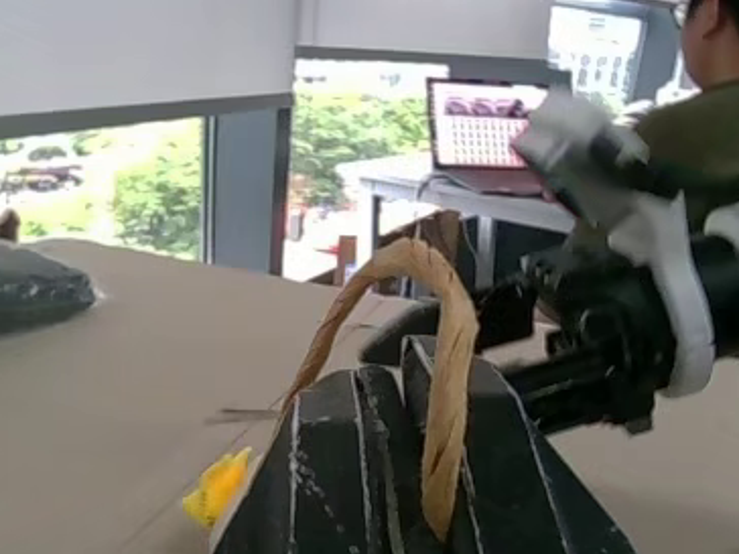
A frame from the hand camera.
Pixel (1, 348) lies at roughly 55.8 centimeters from the camera.
In this image, the depth of pixel (654, 315) is roughly 28.2 centimeters.
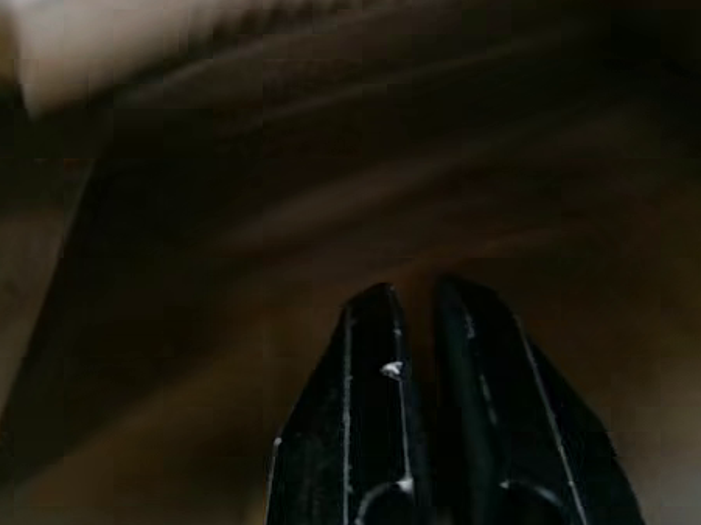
Pixel (610, 241) lies at roughly 11.2 centimeters from the camera.
In this image, the depth of pixel (310, 415) is roughly 7.0 centimeters.
